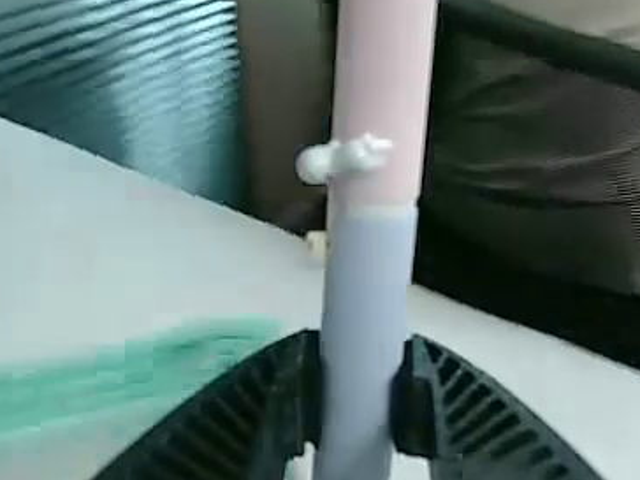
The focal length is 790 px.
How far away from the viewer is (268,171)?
1.407m

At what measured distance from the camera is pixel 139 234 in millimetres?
634

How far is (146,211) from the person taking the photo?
65.9cm

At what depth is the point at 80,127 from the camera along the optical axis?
113.4cm

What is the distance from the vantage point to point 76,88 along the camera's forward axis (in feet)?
3.641

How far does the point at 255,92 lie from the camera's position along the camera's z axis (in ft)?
4.298

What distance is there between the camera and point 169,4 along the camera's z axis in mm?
1179

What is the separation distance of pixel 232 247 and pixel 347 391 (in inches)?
19.85

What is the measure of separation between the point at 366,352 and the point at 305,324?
0.437 meters

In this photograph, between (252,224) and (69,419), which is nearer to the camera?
(69,419)

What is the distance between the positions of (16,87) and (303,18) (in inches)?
20.26

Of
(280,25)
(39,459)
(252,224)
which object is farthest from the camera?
(280,25)

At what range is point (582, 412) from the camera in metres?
0.512

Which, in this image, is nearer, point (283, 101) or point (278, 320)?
point (278, 320)

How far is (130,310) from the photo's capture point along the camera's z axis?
0.563 m

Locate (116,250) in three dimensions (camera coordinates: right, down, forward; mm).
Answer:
(-152, 8, 615)

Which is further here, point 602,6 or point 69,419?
point 602,6

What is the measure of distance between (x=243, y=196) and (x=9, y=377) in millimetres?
998

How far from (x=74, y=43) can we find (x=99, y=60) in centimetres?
4.7

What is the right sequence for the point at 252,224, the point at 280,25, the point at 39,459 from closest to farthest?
the point at 39,459 < the point at 252,224 < the point at 280,25

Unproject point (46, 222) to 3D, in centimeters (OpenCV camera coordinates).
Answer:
(-20.9, -1.4, 63.7)

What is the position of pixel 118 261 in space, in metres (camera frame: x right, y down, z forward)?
(-0.148, 0.015, 0.606)

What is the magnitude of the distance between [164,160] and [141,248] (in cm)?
68.1
